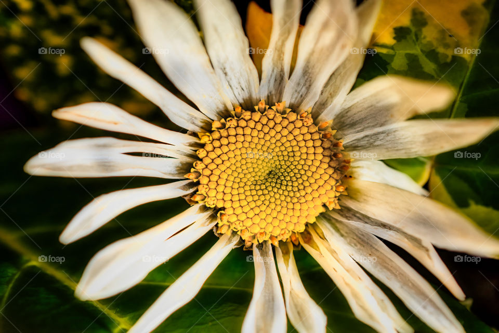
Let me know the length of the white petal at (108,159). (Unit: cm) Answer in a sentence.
End to end, the white petal at (108,159) spans about 2.0cm.

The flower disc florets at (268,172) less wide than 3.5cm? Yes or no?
yes

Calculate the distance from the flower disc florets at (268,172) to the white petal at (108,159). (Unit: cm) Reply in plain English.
Straight-line distance, the flower disc florets at (268,172) to the white petal at (108,159): 2.2cm.

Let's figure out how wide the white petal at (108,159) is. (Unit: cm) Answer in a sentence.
In reality, the white petal at (108,159) is 0.5cm wide.

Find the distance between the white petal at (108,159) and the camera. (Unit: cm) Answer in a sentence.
Looking through the camera, the white petal at (108,159) is about 6.1cm away.

